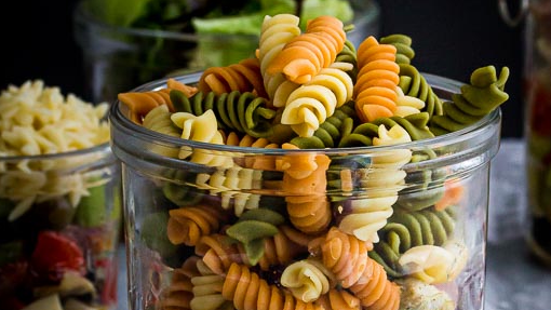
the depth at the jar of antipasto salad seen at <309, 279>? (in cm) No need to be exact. 55 cm.
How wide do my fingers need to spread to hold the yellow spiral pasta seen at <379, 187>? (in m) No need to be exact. Around 0.01 m, I'd say.
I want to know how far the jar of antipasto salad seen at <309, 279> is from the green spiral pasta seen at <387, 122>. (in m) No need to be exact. My estimate is 0.05 m.
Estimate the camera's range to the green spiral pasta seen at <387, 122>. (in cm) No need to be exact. 56 cm from the camera.
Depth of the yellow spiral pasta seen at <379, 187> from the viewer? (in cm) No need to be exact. The camera is 55 cm from the yellow spiral pasta seen at <379, 187>.
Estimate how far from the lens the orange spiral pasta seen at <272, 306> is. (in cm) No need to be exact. It's roughly 55 cm from the lens.
